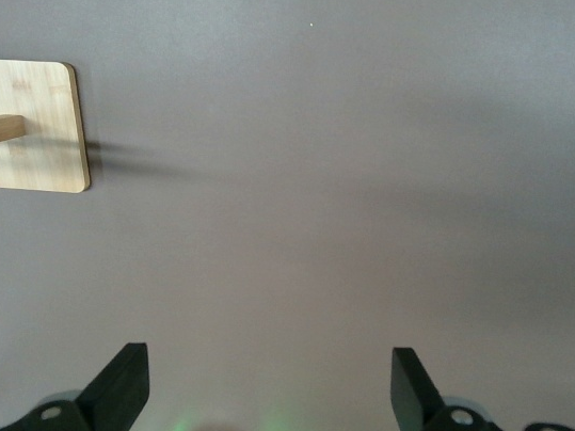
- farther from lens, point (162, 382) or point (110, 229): Point (162, 382).
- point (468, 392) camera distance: 60.1 cm.
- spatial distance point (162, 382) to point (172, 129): 40.0 cm.
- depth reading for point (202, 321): 60.4 cm.
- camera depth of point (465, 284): 54.0 cm.
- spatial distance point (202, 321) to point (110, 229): 18.2 cm.
